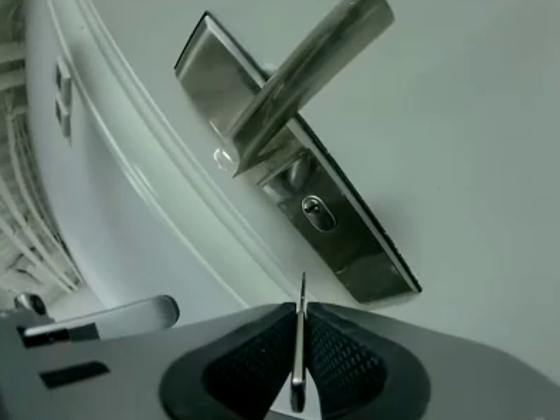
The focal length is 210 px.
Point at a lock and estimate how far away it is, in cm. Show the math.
Location: (316, 212)
Edges: (303, 198), (334, 229)
Apparent size = √((334 - 303)² + (229 - 198)²) = 44 px
True size ≈ 3.8 cm
Depth = focal length · true size / apparent size = 210 · 3.8 / 44 = 18.1 cm
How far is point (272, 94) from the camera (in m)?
0.09
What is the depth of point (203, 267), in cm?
29.2
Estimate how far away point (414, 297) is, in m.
0.19
